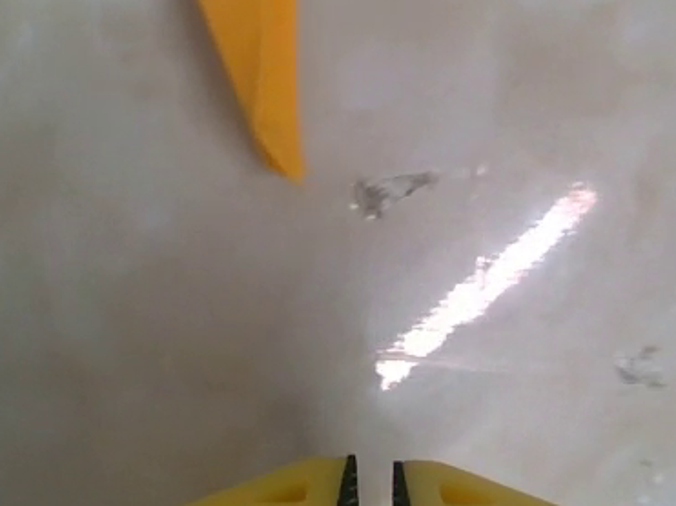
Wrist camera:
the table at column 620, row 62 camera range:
11 centimetres
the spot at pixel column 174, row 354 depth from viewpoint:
10 centimetres
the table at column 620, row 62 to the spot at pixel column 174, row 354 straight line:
8 centimetres
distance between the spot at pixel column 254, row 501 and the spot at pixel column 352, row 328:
3 centimetres
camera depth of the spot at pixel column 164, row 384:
10 centimetres
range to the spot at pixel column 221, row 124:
9 centimetres
